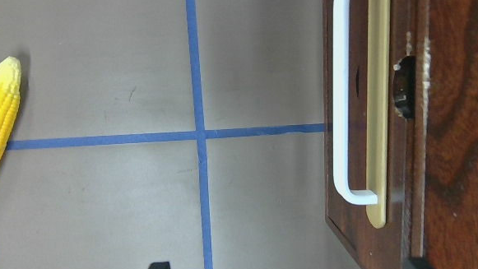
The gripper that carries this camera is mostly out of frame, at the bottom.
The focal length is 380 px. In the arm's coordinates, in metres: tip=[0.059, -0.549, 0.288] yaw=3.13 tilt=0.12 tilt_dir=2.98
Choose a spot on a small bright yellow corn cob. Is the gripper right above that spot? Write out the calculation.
Small bright yellow corn cob: pixel (5, 76)
Where the gripper would land: (239, 149)
Offset right in the picture ≈ -0.228 m
Offset up in the picture ≈ 0.088 m
Picture right, in the arm's axes = (cos(yaw), sin(yaw)) = (cos(3.13), sin(3.13)) = (-1.000, 0.012)
Picture up, in the arm's axes = (-sin(yaw), cos(yaw)) = (-0.012, -1.000)
Move = offset right * picture right + offset up * picture up = -0.228 * (-1.000, 0.012) + 0.088 * (-0.012, -1.000) = (0.227, -0.091) m
Target = tip + move = (0.059, -0.549) + (0.227, -0.091) = (0.286, -0.640) m
Distance to move = sqrt(0.227^2 + (-0.091)^2) = 0.245 m
Lined up (within 0.02 m)? 0.245 >= 0.02, so no
